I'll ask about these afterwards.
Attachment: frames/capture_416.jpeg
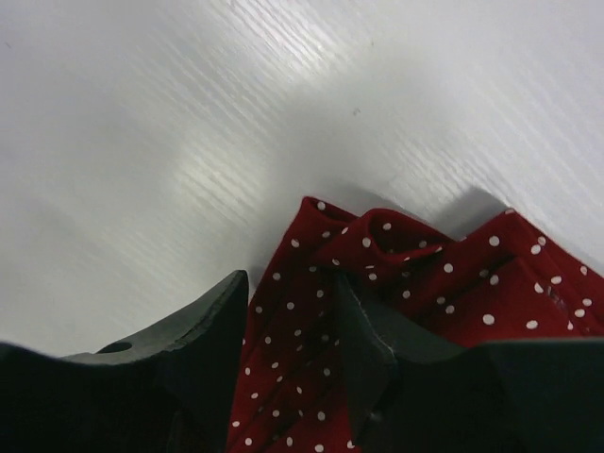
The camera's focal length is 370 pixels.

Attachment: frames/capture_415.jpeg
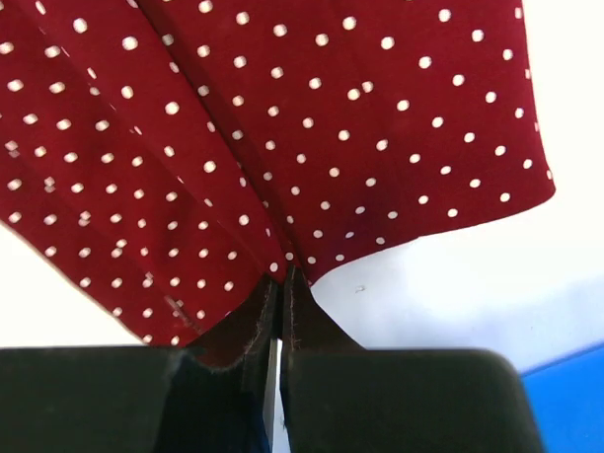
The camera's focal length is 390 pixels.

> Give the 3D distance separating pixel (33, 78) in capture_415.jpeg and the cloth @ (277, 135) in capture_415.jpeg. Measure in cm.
About 8.8 cm.
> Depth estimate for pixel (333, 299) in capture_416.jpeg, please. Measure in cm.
About 14.7 cm.
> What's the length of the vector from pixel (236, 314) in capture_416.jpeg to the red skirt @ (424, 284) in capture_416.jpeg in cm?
About 6.9 cm.
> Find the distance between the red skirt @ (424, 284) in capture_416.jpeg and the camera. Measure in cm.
About 13.8 cm.
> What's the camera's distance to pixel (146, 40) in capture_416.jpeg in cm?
About 12.9 cm.
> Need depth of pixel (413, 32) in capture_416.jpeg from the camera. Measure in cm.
About 12.3 cm.
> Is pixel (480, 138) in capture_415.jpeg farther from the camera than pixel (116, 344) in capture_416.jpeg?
Yes.
